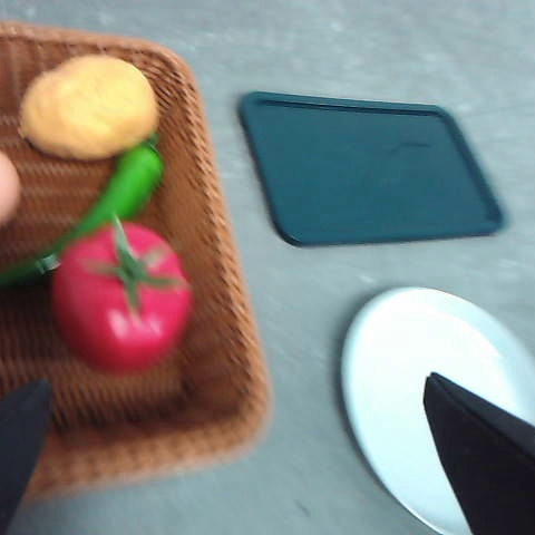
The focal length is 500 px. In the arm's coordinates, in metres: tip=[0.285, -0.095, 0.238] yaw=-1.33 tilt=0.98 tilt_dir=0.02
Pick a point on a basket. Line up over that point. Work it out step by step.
Basket: at (214, 239)
Going straight down, the gripper lands at: (128, 516)
Offset right in the image ≈ 0.027 m
Offset up in the image ≈ 0.152 m
Image right, in the arm's axes = (cos(yaw), sin(yaw)) = (cos(-1.33), sin(-1.33)) = (0.238, -0.971)
Image up, in the arm's axes = (-sin(yaw), cos(yaw)) = (0.971, 0.238)
Move = offset right * image right + offset up * image up = 0.027 * (0.238, -0.971) + 0.152 * (0.971, 0.238) = (0.154, 0.010) m
Target = tip + move = (0.285, -0.095) + (0.154, 0.010) = (0.439, -0.085) m
Distance to move = sqrt(0.154^2 + 0.010^2) = 0.154 m
Already lined up (within 0.02 m)? 0.154 >= 0.02, so no
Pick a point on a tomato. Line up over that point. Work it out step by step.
Tomato: at (122, 294)
Going straight down, the gripper lands at: (128, 516)
Offset right in the image ≈ -0.026 m
Offset up in the image ≈ 0.093 m
Image right, in the arm's axes = (cos(yaw), sin(yaw)) = (cos(-1.33), sin(-1.33)) = (0.238, -0.971)
Image up, in the arm's axes = (-sin(yaw), cos(yaw)) = (0.971, 0.238)
Move = offset right * image right + offset up * image up = -0.026 * (0.238, -0.971) + 0.093 * (0.971, 0.238) = (0.084, 0.047) m
Target = tip + move = (0.285, -0.095) + (0.084, 0.047) = (0.369, -0.048) m
Distance to move = sqrt(0.084^2 + 0.047^2) = 0.096 m
Already lined up (within 0.02 m)? 0.096 >= 0.02, so no
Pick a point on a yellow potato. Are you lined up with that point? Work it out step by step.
Yellow potato: at (88, 106)
Going straight down, the gripper lands at: (128, 516)
Offset right in the image ≈ -0.064 m
Offset up in the image ≈ 0.227 m
Image right, in the arm's axes = (cos(yaw), sin(yaw)) = (cos(-1.33), sin(-1.33)) = (0.238, -0.971)
Image up, in the arm's axes = (-sin(yaw), cos(yaw)) = (0.971, 0.238)
Move = offset right * image right + offset up * image up = -0.064 * (0.238, -0.971) + 0.227 * (0.971, 0.238) = (0.205, 0.116) m
Target = tip + move = (0.285, -0.095) + (0.205, 0.116) = (0.490, 0.021) m
Distance to move = sqrt(0.205^2 + 0.116^2) = 0.236 m
Lined up (within 0.02 m)? 0.236 >= 0.02, so no
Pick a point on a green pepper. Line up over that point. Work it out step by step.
Green pepper: at (103, 205)
Going straight down, the gripper lands at: (128, 516)
Offset right in the image ≈ -0.044 m
Offset up in the image ≈ 0.177 m
Image right, in the arm's axes = (cos(yaw), sin(yaw)) = (cos(-1.33), sin(-1.33)) = (0.238, -0.971)
Image up, in the arm's axes = (-sin(yaw), cos(yaw)) = (0.971, 0.238)
Move = offset right * image right + offset up * image up = -0.044 * (0.238, -0.971) + 0.177 * (0.971, 0.238) = (0.161, 0.085) m
Target = tip + move = (0.285, -0.095) + (0.161, 0.085) = (0.446, -0.010) m
Distance to move = sqrt(0.161^2 + 0.085^2) = 0.182 m
Already lined up (within 0.02 m)? 0.182 >= 0.02, so no
